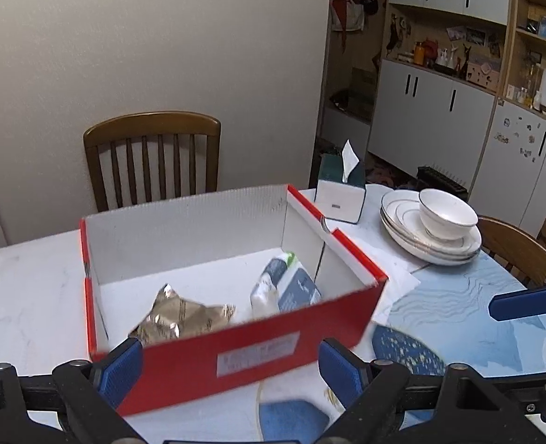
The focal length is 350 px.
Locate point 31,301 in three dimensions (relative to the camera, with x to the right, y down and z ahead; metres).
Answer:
(-0.321, 0.100, 0.378)

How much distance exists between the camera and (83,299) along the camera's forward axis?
400 mm

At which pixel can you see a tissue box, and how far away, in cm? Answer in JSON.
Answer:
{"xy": [340, 192], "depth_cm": 60.8}

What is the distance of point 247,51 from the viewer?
1.161m

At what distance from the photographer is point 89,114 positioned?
98.4 centimetres

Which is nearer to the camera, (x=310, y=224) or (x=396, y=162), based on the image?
(x=310, y=224)

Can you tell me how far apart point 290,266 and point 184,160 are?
89.3 centimetres

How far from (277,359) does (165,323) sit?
4.67 inches

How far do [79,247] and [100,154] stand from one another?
0.682 meters

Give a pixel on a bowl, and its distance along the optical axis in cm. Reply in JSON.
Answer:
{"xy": [441, 229], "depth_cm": 53.5}

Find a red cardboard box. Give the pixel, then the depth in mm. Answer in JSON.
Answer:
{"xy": [258, 359], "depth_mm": 306}

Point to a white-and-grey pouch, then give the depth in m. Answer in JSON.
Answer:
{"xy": [285, 286], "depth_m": 0.399}

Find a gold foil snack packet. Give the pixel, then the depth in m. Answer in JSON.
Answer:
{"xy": [183, 317], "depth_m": 0.344}

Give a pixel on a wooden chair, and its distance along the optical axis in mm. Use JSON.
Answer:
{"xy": [150, 158], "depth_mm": 1164}

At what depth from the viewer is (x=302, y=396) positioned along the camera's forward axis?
327 mm

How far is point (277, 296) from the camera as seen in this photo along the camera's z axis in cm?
37.4

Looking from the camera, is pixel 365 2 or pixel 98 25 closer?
pixel 98 25

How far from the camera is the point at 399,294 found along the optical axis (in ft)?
1.568

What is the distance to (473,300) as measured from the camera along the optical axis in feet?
1.594

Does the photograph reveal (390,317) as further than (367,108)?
No

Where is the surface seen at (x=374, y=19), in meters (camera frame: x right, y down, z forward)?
(0.918, -1.767, 2.599)

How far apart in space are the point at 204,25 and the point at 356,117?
2.051 meters

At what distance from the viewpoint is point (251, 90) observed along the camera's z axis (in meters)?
1.250
